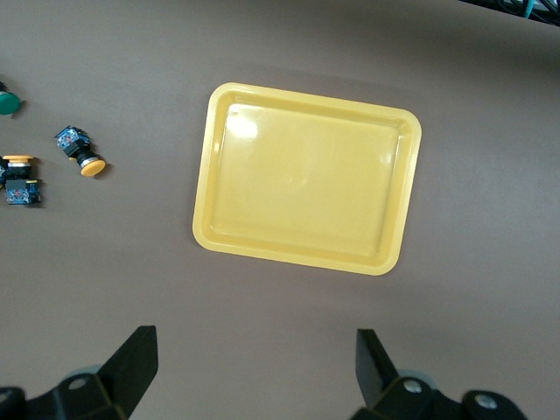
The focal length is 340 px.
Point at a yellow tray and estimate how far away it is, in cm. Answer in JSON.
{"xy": [306, 177], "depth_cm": 56.0}
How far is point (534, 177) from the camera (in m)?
0.56
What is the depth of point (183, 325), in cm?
58.2
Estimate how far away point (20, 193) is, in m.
0.54
